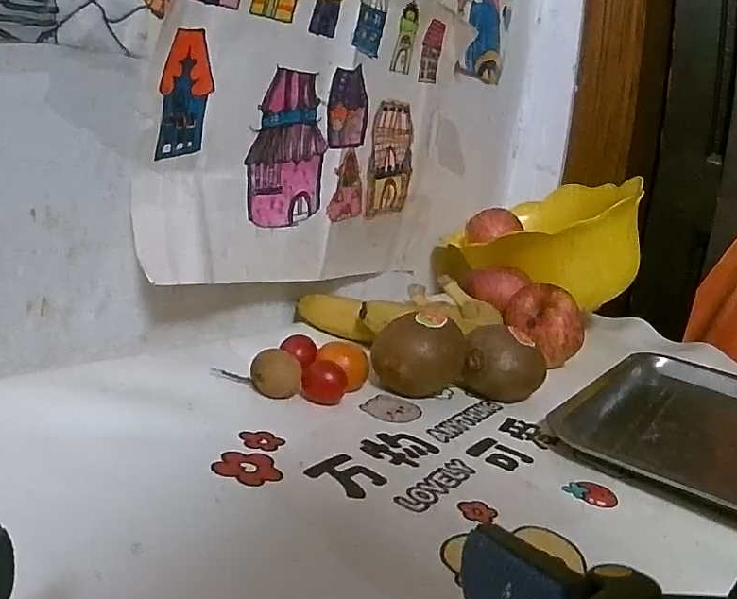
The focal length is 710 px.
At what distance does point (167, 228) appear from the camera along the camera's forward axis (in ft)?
1.270

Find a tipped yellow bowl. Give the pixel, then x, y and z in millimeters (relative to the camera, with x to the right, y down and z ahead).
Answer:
[563,253], at (173, -42, 603)

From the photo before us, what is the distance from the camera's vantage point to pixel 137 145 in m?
0.365

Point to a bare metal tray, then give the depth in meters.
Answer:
[705, 447], 0.433 meters

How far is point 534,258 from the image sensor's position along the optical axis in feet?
2.008

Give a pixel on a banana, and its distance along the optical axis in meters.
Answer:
[346,316], 0.497 meters

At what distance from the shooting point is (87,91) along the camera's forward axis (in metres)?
0.328

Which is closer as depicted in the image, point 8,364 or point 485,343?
point 8,364

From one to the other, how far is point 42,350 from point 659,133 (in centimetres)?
89.4

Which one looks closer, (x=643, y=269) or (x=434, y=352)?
(x=434, y=352)

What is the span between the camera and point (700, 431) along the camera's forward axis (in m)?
0.460

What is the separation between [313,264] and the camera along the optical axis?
0.510 m

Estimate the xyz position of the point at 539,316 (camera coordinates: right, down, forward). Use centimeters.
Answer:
(13.1, 1.1, 52.7)

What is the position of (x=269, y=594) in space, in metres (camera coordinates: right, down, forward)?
(-0.030, 0.097, 0.216)

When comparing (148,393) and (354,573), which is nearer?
(354,573)

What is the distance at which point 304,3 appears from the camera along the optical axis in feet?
1.446

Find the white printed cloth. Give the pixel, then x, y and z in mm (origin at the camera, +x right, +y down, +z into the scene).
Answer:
[138,461], at (-96, 68, 278)

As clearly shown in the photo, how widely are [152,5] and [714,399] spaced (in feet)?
1.686

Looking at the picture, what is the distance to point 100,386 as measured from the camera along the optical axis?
341mm

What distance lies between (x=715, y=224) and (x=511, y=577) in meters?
0.974

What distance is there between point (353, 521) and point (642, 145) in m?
0.757
